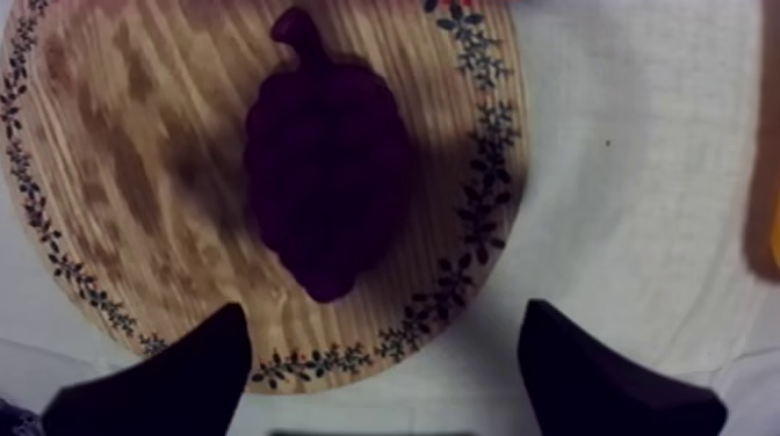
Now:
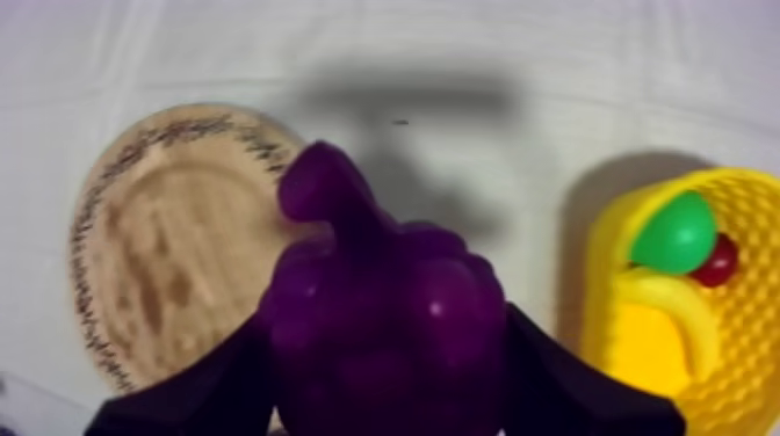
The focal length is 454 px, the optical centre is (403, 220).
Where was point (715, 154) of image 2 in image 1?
out of view
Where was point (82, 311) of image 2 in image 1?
[37, 224]
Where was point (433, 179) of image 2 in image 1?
out of view
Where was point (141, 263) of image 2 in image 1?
[109, 121]
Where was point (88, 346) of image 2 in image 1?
[55, 274]
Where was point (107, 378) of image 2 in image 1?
[91, 316]
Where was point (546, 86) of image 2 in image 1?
out of view
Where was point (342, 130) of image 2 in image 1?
out of view
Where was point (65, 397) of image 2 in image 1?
[46, 351]
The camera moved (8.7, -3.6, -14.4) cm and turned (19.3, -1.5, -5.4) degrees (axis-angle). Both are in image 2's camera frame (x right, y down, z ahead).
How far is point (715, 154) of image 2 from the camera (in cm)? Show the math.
In image 1: out of view, so can't triangulate
Depth by eye: about 32.1 cm
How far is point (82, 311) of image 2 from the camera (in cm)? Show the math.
In image 1: (37, 224)
Lens distortion: too large to triangulate
Depth by eye: about 35.9 cm
